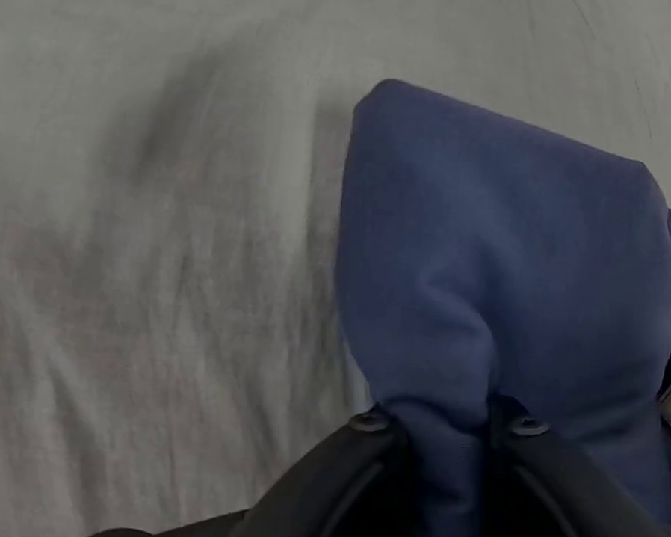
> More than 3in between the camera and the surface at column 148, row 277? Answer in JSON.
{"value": true}
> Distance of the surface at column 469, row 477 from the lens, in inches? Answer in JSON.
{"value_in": 3}
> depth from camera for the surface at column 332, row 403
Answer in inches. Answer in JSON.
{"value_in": 5}
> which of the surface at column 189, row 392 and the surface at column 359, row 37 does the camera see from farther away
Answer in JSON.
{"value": "surface at column 359, row 37"}
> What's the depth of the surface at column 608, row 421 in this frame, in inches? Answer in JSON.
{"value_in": 4}
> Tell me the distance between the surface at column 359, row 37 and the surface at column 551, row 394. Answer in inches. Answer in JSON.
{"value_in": 6}
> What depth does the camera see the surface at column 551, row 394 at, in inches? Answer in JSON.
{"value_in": 4}
